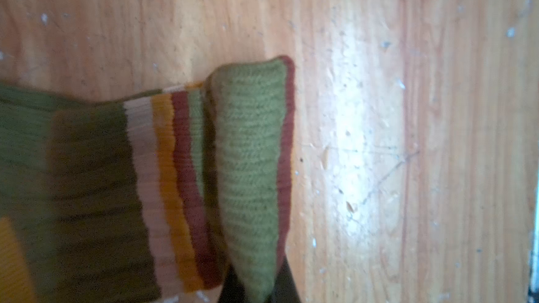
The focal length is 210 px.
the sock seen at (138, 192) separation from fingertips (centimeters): 6.1
